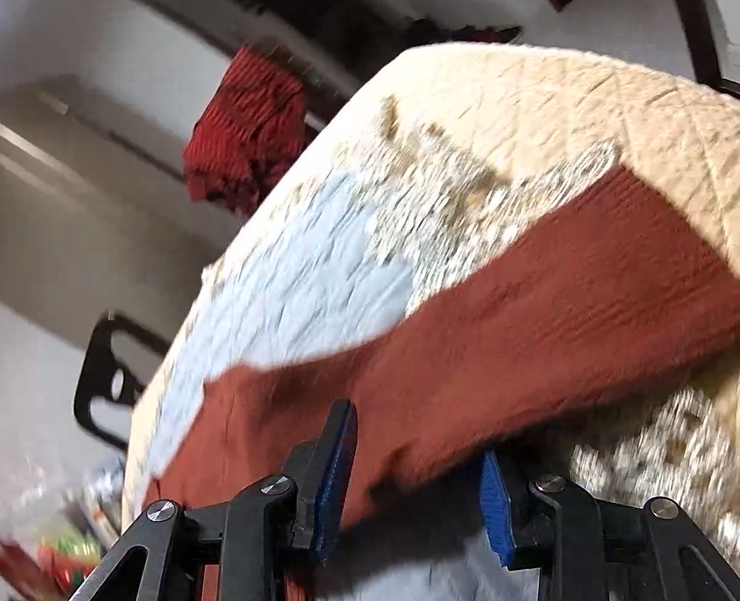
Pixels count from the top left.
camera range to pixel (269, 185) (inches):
42.2
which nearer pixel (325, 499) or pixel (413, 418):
pixel (325, 499)
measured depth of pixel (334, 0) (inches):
110.9
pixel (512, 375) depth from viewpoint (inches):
4.1
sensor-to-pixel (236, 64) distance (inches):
34.6
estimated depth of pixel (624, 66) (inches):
5.4
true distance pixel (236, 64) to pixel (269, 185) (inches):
14.8
